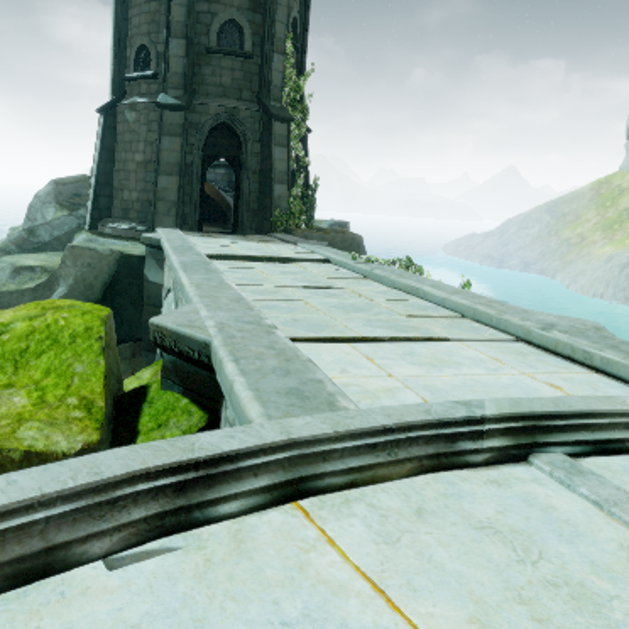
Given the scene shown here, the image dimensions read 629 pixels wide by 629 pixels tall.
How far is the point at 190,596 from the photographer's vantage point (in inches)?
74.5

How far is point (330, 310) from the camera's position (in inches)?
275

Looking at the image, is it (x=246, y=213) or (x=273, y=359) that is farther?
(x=246, y=213)

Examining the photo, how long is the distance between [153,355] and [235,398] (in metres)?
11.4

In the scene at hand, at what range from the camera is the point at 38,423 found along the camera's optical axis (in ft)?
13.4

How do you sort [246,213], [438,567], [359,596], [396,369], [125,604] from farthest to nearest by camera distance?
[246,213] → [396,369] → [438,567] → [359,596] → [125,604]

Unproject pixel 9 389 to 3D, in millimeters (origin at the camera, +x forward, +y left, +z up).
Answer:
(4480, 2605, -624)

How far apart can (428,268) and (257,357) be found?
68.1 meters

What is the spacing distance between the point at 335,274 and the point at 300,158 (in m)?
9.79

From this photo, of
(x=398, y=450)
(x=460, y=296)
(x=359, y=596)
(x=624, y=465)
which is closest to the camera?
(x=359, y=596)

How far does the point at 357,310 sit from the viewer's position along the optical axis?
7.12 meters

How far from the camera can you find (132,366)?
14482mm

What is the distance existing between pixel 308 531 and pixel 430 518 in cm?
56

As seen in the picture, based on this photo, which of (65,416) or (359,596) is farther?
(65,416)

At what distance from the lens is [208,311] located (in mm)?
5373

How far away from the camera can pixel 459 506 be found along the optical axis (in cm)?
264

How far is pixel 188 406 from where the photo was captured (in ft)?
15.9

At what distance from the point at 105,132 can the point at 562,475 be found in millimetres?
18039

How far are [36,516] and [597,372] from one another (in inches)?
195

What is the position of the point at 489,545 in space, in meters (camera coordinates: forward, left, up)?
(2.37, -0.69, -0.91)

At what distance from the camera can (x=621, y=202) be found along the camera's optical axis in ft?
197

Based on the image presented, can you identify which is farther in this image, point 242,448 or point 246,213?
point 246,213

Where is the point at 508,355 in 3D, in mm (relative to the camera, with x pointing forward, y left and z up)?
(5661, -1898, -375)
